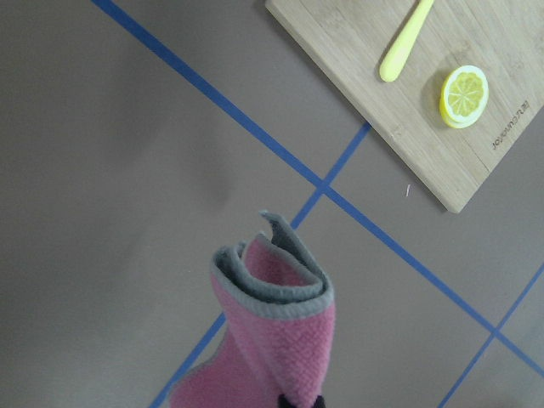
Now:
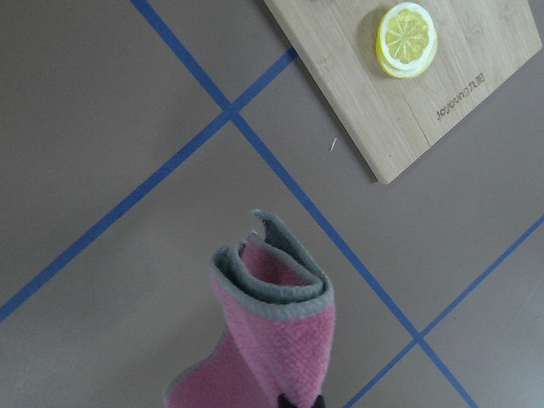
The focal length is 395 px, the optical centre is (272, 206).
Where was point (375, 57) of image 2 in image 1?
[439, 115]
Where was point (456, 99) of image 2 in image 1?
[507, 128]
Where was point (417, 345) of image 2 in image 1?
[495, 338]
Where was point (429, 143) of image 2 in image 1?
[489, 170]
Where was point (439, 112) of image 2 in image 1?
[494, 143]
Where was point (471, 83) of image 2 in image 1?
[518, 111]
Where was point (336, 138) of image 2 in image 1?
[409, 185]
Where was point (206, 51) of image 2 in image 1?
[299, 144]
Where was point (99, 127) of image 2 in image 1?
[224, 227]
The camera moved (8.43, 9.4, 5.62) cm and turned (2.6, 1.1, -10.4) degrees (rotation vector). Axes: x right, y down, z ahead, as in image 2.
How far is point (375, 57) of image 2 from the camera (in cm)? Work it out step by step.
Same point in image 1: (439, 115)
Lens distortion: small
With the camera's turn undone = (439, 115) rotated by (-2.6, -1.1, 10.4) degrees = (441, 165)
Shift in y = 165 - 57 = 108 px
Pixels from centre = 165 - 206 = -41 px
Depth = (focal length * move down - pixels from centre * move ahead) / shift = (395 * 9.4 - (-41) * 5.62) / 108 = (3713 - (-230.42)) / 108 = 3943.42 / 108 = 36.5 cm
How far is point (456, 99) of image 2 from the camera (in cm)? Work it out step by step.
Same point in image 1: (507, 128)
Lens distortion: small
With the camera's turn undone = (507, 128) rotated by (-2.6, -1.1, 10.4) degrees = (504, 189)
Shift in y = 189 - 99 = 90 px
Pixels from centre = 189 - 206 = -17 px
Depth = (focal length * move down - pixels from centre * move ahead) / shift = (395 * 9.4 - (-17) * 5.62) / 90 = (3713 - (-95.54)) / 90 = 3808.54 / 90 = 42.3 cm
